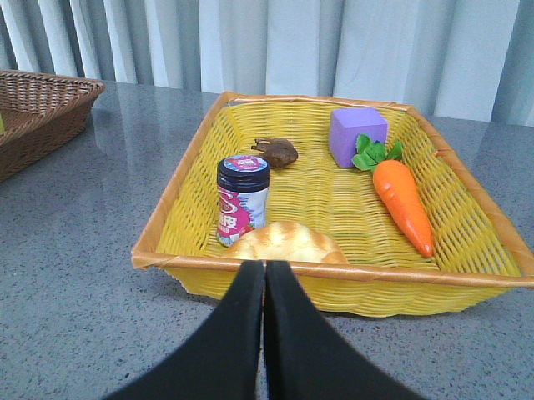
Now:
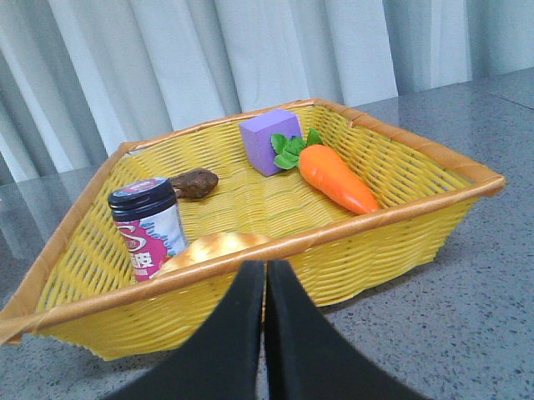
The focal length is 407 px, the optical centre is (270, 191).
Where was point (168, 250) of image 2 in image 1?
[251, 221]
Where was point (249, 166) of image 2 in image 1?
[326, 149]
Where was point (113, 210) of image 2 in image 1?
[219, 176]
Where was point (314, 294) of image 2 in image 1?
[356, 305]
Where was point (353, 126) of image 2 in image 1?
[436, 155]
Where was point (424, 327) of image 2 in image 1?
[433, 361]
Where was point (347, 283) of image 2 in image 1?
[386, 307]
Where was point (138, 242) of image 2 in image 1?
[231, 207]
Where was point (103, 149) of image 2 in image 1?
[199, 77]
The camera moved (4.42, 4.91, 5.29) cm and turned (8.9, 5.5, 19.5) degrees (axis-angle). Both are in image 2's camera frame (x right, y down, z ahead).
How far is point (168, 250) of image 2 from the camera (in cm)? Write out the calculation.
In image 1: (251, 221)
Lens distortion: small
Corrected for the turn = (251, 221) rotated by (-8.9, -5.5, -19.5) degrees = (234, 297)
Shift in x = 234 − 168 = 66 px
Pixels from centre = 234 − 270 = -36 px
Depth = (focal length × move right − pixels from centre × move ahead) ÷ shift = (407 × 4.42 − (-36) × 5.29) ÷ 66 = (1798.94 − (-190.44)) ÷ 66 = 1989.38 ÷ 66 = 30.1 cm
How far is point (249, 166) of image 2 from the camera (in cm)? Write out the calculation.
In image 1: (326, 149)
Lens distortion: small
Corrected for the turn = (326, 149) rotated by (-8.9, -5.5, -19.5) degrees = (281, 202)
Shift in y = 202 − 166 = 36 px
Pixels from centre = 202 − 191 = 11 px
Depth = (focal length × move down − pixels from centre × move ahead) ÷ shift = (407 × 4.91 − 11 × 5.29) ÷ 36 = (1998.37 − 58.19) ÷ 36 = 1940.18 ÷ 36 = 53.9 cm
